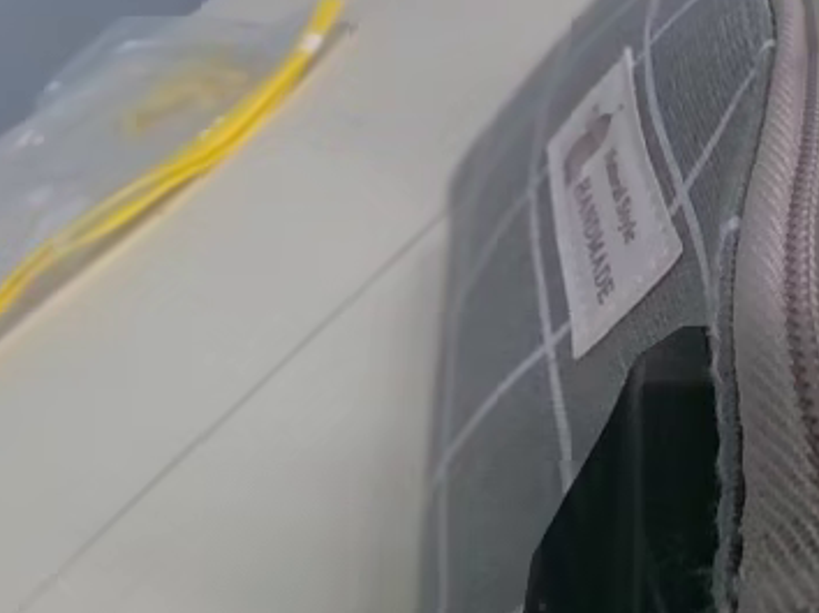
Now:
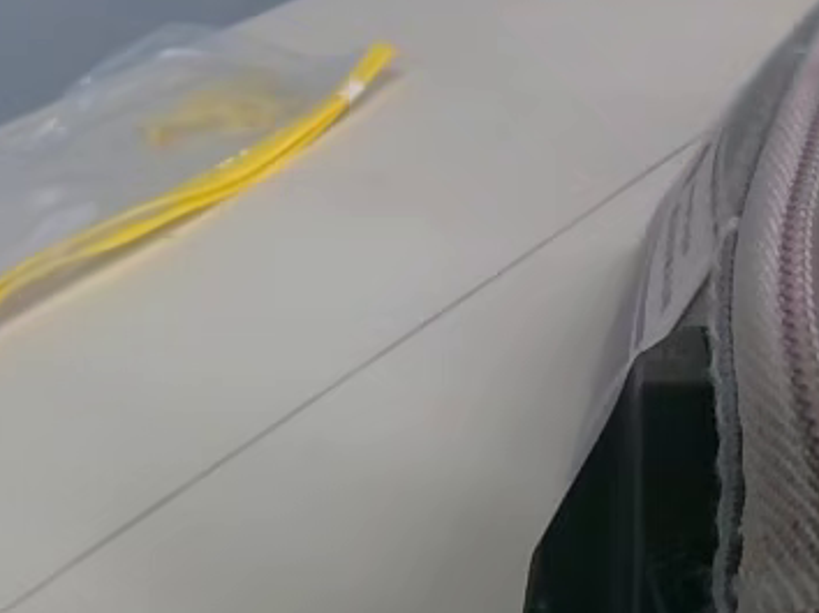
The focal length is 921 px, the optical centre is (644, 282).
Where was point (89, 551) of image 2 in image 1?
[151, 482]
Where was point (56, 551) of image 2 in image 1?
[122, 487]
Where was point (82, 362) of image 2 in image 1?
[107, 331]
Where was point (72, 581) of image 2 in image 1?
[142, 508]
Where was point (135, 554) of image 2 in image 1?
[194, 474]
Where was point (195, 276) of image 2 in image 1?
[197, 237]
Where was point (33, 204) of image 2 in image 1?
[29, 208]
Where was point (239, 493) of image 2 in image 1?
[278, 405]
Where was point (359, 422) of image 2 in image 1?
[376, 324]
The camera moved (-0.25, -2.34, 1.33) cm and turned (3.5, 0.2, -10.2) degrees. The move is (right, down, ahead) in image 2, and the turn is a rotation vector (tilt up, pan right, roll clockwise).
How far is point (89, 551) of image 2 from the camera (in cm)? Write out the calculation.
In image 1: (151, 482)
Lens distortion: small
Without the rotation = (151, 482) rotated by (-3.5, -0.2, 10.2) degrees = (108, 449)
Shift in y = 449 - 551 = -102 px
Pixels from centre = 449 - 282 = 167 px
Depth = (focal length × move down - pixels from centre × move ahead) / shift = (921 × (-2.34) - 167 × 1.33) / (-102) = (-2155.14 - 222.11) / (-102) = -2377.25 / (-102) = 23.3 cm
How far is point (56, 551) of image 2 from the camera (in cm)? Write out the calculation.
In image 1: (122, 487)
Lens distortion: too large to triangulate
Depth ≈ 22.7 cm
